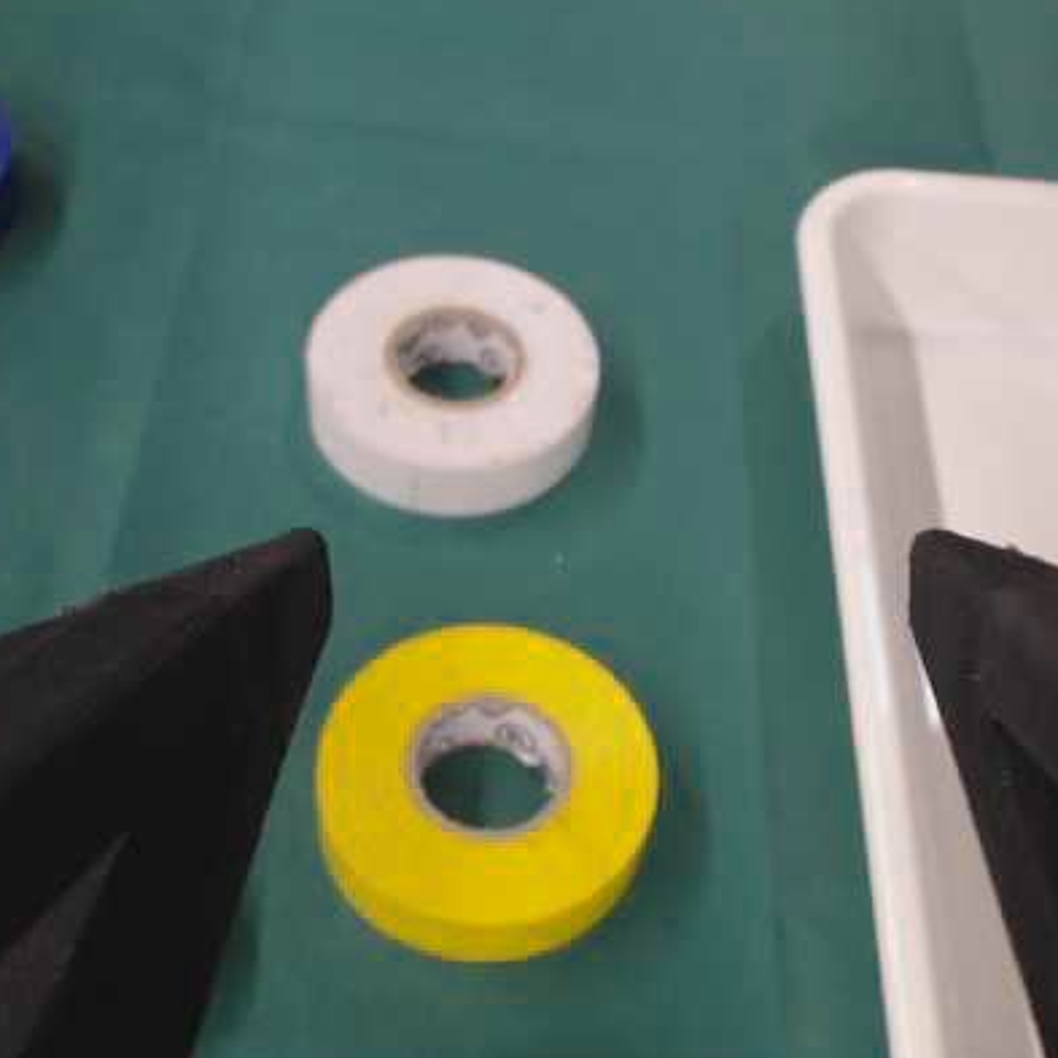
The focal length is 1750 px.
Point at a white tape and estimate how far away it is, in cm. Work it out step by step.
Location: (450, 459)
Edges: (308, 386), (598, 386)
Apparent size = 598 - 308 = 290 px
True size ≈ 7.2 cm
Distance = focal length · true size / apparent size = 1750 · 7.2 / 290 = 43.4 cm
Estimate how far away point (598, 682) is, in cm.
38.6
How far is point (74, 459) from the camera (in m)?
0.425
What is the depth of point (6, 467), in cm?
42.1
